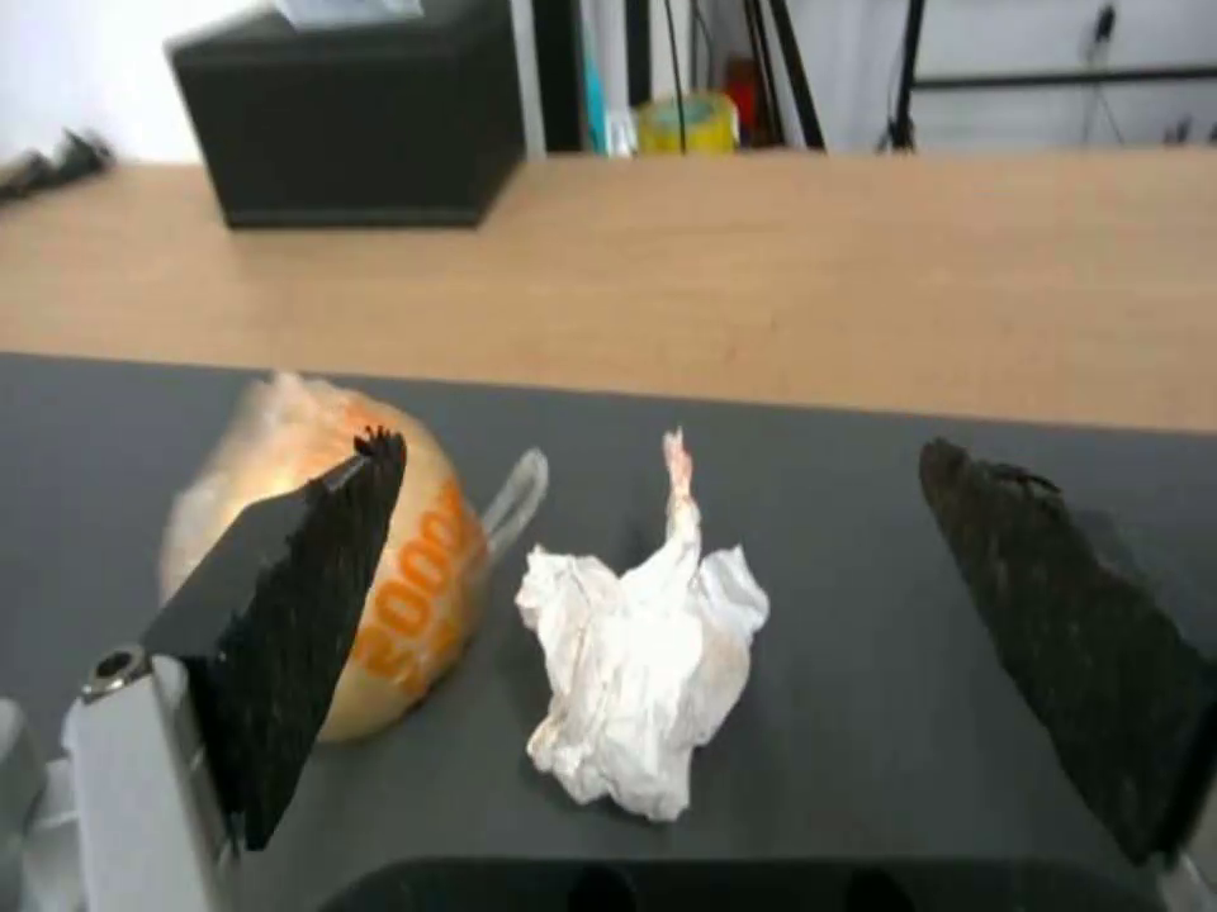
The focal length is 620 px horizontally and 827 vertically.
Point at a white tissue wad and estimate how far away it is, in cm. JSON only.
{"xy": [644, 647], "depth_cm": 15.5}
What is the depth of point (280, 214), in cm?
43.7
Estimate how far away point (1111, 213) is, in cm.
39.0
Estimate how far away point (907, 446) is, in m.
0.249
